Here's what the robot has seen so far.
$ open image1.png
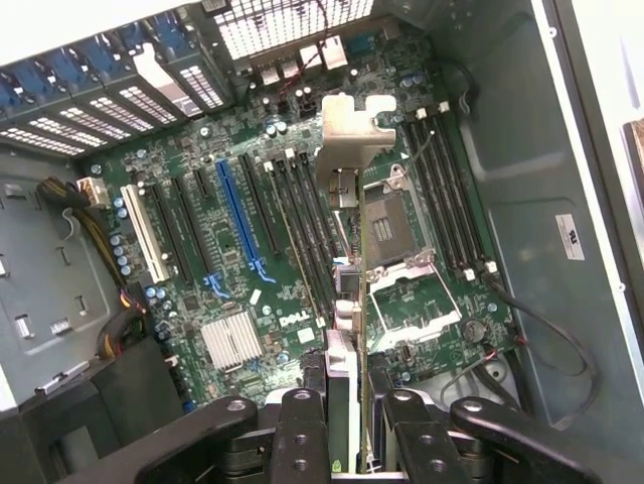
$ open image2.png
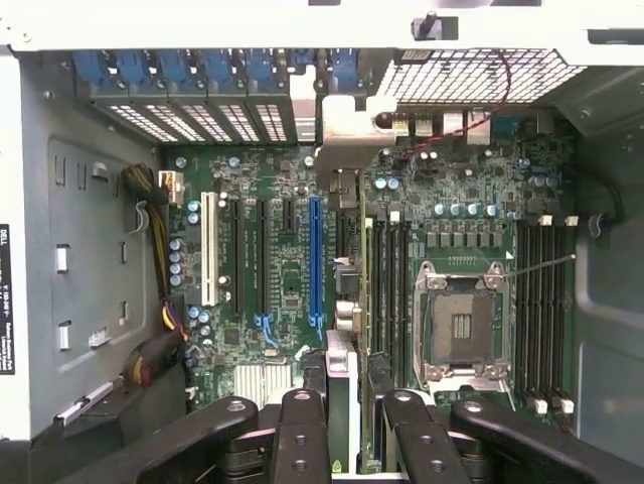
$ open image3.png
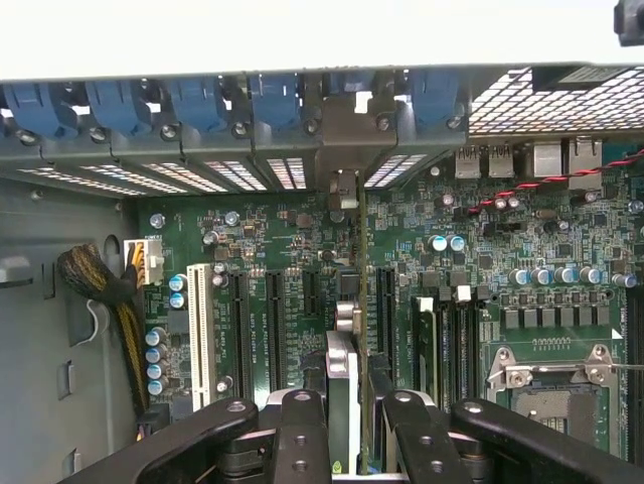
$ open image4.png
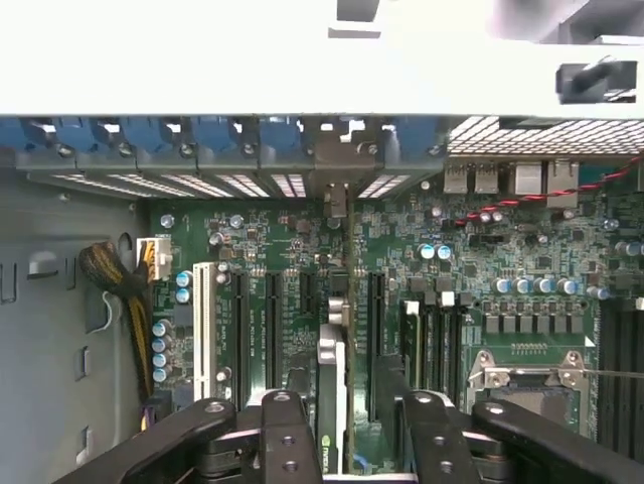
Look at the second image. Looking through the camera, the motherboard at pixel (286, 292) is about 0.31 metres away.
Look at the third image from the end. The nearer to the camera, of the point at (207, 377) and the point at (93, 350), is the point at (93, 350).
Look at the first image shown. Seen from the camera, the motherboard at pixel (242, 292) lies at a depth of 0.35 metres.
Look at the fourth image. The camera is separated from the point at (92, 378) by 0.19 metres.
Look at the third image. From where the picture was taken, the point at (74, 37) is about 0.07 metres away.
